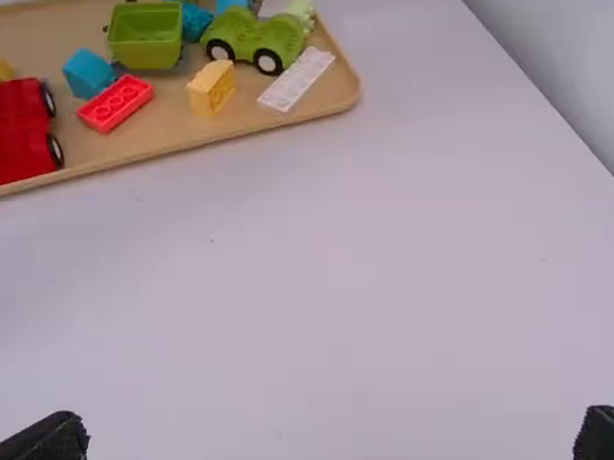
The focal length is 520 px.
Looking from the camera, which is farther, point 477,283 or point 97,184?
point 97,184

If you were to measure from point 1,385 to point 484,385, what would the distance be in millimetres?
313

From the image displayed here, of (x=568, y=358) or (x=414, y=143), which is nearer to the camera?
(x=568, y=358)

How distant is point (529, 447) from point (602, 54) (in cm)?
35.6

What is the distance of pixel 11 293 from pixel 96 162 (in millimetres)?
123

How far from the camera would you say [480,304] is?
14.45 inches

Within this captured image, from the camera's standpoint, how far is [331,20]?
57.7 cm

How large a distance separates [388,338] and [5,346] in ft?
0.845

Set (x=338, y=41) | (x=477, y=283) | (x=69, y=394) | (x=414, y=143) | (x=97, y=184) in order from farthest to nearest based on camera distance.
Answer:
1. (x=338, y=41)
2. (x=414, y=143)
3. (x=97, y=184)
4. (x=477, y=283)
5. (x=69, y=394)

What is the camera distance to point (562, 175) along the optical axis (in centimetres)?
44.3

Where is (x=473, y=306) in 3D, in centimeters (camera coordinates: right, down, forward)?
(12.1, 5.6, 36.6)

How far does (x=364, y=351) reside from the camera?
34.6 cm

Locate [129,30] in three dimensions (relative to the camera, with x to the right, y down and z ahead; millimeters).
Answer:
(-169, -190, 506)

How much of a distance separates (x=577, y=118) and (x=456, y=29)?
167 millimetres

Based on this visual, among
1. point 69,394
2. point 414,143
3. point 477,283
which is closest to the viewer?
point 69,394

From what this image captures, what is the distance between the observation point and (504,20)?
578 millimetres

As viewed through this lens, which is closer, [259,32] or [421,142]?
[421,142]

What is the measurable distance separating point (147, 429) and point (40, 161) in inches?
9.18

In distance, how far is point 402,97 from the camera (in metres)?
0.501

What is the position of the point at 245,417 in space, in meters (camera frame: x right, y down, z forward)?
(-0.038, 0.117, 0.321)

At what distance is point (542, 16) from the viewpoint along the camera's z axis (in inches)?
20.49

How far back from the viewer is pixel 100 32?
1.815 feet

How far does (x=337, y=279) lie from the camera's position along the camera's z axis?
0.380 metres
